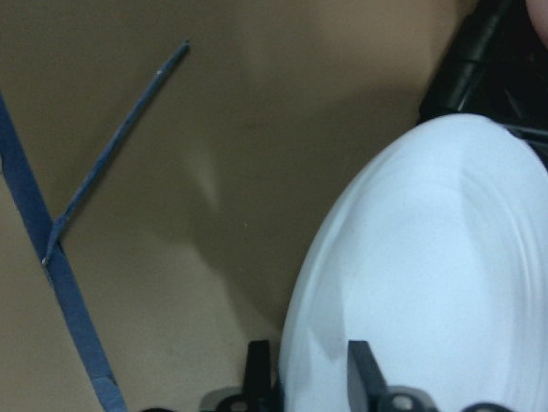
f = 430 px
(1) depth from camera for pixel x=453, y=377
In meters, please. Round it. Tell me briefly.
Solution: Roughly 0.21 m.
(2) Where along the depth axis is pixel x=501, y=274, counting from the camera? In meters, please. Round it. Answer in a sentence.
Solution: I'd estimate 0.22 m.
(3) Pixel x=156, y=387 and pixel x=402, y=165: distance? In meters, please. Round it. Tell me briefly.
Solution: About 0.15 m, straight-line.
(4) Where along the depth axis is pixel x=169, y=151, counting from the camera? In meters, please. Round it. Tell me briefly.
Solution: About 0.18 m from the camera.
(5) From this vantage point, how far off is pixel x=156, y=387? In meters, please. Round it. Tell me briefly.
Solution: Roughly 0.20 m.
